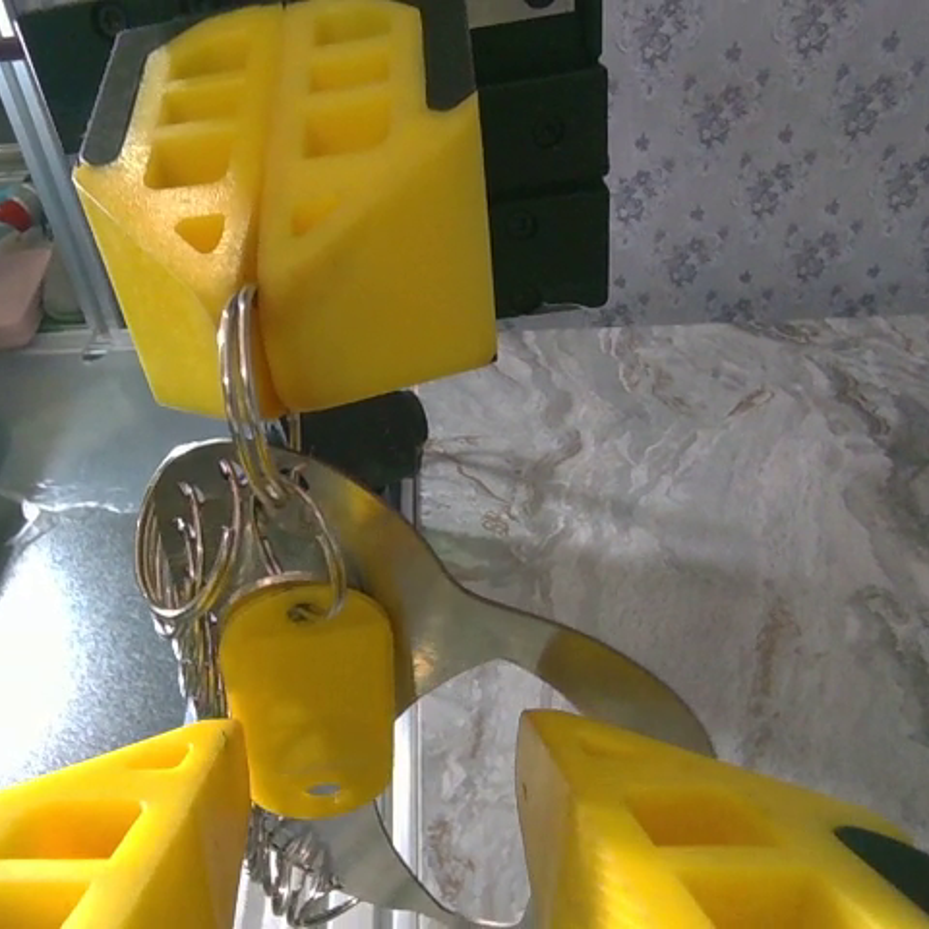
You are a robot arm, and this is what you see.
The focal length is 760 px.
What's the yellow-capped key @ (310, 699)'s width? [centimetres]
2 centimetres
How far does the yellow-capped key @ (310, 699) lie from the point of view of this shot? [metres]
0.10 metres
